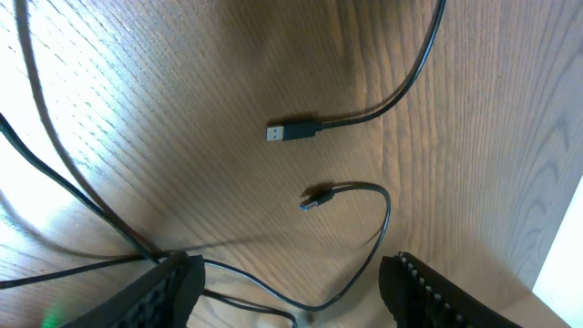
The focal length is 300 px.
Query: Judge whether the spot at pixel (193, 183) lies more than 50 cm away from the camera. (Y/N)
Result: N
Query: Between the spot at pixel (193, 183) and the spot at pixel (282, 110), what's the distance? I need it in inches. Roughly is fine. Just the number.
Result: 3
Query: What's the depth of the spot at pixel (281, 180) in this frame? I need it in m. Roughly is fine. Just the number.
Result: 0.26
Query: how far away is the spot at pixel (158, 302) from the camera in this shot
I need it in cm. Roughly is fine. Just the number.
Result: 7
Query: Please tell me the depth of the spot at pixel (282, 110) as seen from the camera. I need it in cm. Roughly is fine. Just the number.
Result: 22
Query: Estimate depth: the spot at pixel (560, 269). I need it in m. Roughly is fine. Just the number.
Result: 0.76
